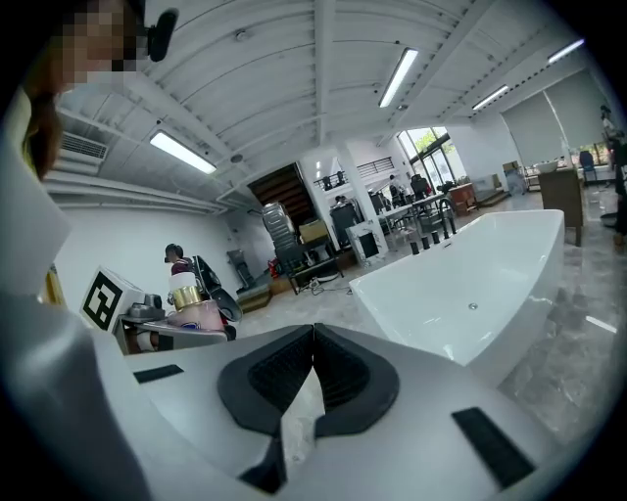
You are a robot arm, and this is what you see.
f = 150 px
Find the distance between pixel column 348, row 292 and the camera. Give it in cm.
The depth is 198.9 cm.
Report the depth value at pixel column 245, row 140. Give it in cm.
I'd say 198.9 cm.
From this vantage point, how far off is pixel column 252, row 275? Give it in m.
About 4.350 m.
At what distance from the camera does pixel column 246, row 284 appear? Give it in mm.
Depth: 3573 mm.
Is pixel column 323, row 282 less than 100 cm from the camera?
no
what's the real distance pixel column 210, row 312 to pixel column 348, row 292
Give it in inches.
Around 78.4 in.
